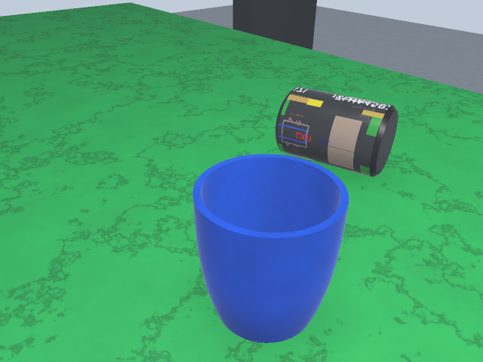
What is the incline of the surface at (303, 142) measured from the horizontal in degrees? about 84°
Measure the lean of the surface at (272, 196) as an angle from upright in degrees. about 3°
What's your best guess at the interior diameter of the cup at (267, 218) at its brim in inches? about 3.2 in
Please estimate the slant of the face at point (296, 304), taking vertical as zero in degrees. about 7°
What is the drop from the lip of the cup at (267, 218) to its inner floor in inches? about 3.5 in
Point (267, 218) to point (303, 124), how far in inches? about 6.2 in
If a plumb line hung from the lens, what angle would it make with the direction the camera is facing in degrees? about 59°
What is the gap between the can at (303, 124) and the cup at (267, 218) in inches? about 5.5 in
